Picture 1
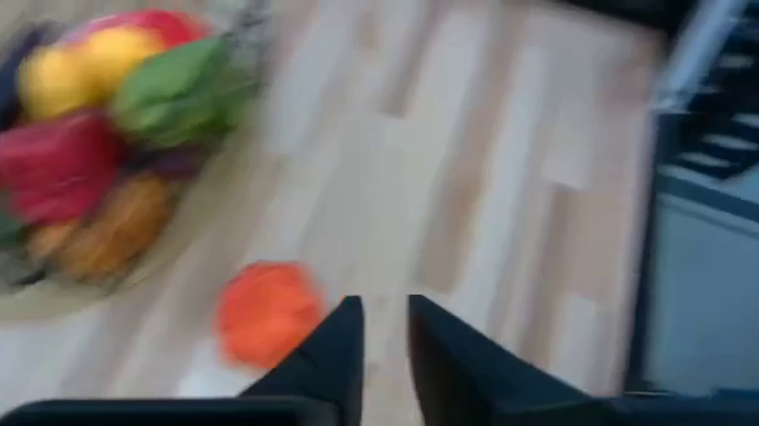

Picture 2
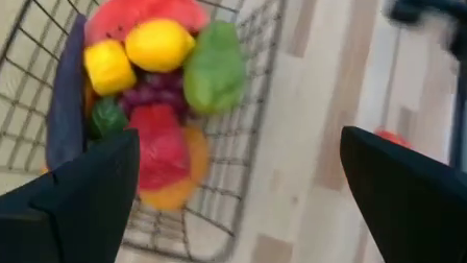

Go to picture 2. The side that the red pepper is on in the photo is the left.
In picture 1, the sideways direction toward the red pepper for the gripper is left.
